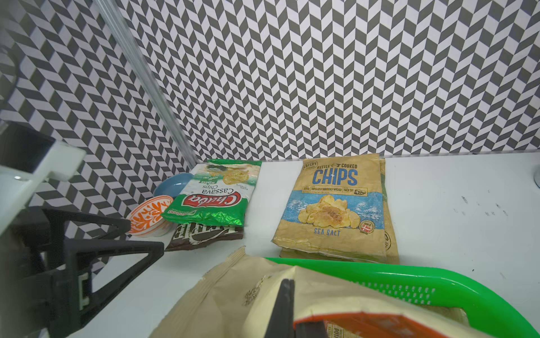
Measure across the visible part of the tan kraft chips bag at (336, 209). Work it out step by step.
Real size ≈ 21.3 cm
Edge pixels: (283, 212), (383, 207)
Size in pixels = √((383 − 283)² + (212 − 207)²) = 100 px
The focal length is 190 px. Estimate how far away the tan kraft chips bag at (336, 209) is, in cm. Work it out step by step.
Distance = focal length × real size ÷ size in pixels = 190 × 21.3 ÷ 100 = 40.5 cm
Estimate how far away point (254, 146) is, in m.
0.655
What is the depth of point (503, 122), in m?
0.453
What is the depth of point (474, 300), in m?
0.209
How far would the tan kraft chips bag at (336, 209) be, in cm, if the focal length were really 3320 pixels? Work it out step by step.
Distance = focal length × real size ÷ size in pixels = 3320 × 21.3 ÷ 100 = 707.2 cm
